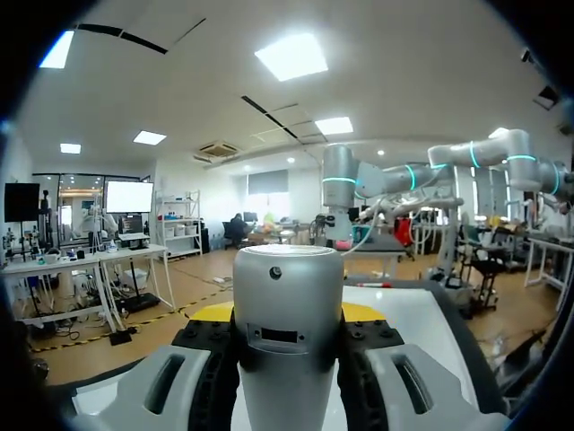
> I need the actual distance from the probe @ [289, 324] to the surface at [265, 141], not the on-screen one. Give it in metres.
4.152 metres
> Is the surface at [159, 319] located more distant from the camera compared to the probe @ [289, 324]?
Yes
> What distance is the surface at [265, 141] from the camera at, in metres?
3.785 metres
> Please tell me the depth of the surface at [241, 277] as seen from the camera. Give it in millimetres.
78 millimetres
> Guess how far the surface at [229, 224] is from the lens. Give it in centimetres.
548.9 centimetres
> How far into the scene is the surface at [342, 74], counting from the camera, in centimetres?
166.8 centimetres
